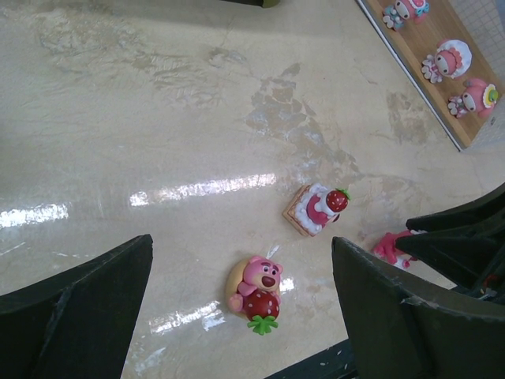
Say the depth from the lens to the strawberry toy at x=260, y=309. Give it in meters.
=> 0.262 meters
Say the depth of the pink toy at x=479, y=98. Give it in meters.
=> 0.435 meters
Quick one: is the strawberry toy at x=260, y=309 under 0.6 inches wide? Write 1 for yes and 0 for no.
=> 0
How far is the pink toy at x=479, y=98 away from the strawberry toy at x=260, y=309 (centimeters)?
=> 42.9 centimeters
